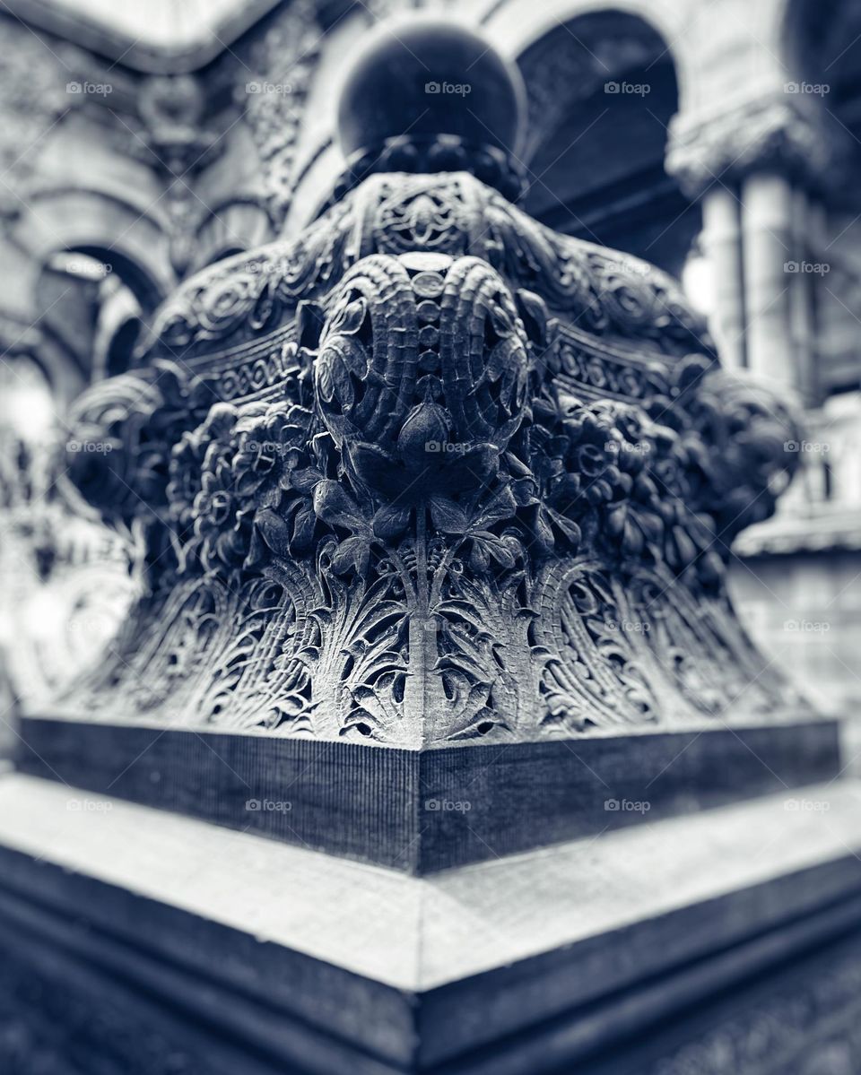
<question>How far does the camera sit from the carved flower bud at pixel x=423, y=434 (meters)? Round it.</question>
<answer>1.2</answer>
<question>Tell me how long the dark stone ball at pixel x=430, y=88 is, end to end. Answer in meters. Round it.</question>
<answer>0.2</answer>
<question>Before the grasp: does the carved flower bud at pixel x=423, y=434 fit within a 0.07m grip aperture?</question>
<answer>yes</answer>
